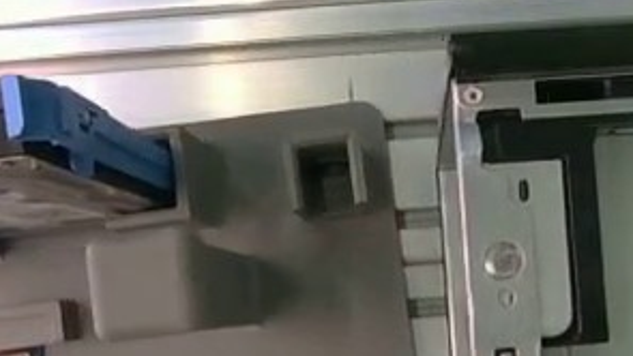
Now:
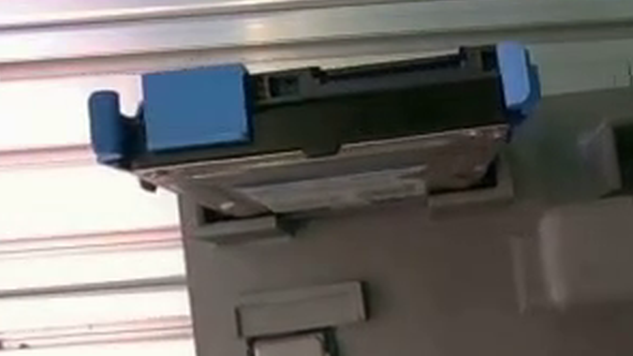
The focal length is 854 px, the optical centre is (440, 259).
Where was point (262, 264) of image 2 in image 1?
out of view
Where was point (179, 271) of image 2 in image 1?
out of view
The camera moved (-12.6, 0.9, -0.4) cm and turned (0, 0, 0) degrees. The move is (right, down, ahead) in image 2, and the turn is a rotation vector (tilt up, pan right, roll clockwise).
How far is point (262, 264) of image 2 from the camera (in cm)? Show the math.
Match in image 1: out of view, so can't triangulate
Depth by eye ≈ 36.7 cm
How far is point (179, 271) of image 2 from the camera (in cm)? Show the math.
Match in image 1: out of view, so can't triangulate
Depth by eye ≈ 37.5 cm
